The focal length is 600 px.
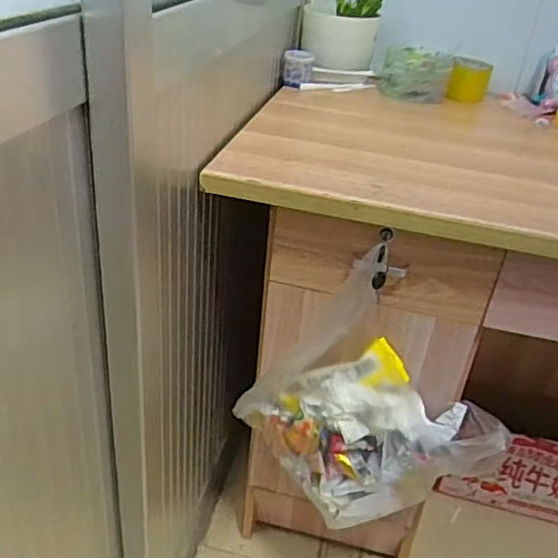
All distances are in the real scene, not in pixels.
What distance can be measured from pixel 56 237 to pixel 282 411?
447 mm

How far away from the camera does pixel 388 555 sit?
1053 millimetres

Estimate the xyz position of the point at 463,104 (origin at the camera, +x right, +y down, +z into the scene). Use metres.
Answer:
(0.320, -0.301, 1.044)

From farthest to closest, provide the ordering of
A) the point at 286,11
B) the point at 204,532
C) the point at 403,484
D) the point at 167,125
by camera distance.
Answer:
1. the point at 204,532
2. the point at 286,11
3. the point at 403,484
4. the point at 167,125

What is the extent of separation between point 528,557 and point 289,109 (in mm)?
979

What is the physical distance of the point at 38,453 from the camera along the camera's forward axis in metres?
0.525

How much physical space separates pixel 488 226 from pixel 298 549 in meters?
0.753

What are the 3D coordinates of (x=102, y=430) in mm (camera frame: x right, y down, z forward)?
(-192, 165, 659)

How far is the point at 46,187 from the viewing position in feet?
1.509

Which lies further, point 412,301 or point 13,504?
point 412,301

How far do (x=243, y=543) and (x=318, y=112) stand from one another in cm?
77.7

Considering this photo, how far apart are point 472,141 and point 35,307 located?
0.687 m

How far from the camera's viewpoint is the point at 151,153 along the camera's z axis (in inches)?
21.83

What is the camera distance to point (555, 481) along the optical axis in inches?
45.04

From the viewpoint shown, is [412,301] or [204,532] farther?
[204,532]

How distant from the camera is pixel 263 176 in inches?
28.14

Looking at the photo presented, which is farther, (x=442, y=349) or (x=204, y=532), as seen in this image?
(x=204, y=532)

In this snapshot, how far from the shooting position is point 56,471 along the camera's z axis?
1.859ft

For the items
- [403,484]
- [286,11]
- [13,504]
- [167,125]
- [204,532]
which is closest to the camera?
[13,504]

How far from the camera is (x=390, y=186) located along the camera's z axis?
2.336 feet

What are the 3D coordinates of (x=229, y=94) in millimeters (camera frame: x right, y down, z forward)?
(-64, -241, 789)

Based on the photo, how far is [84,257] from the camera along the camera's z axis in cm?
53.6

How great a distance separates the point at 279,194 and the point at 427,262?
0.191 m
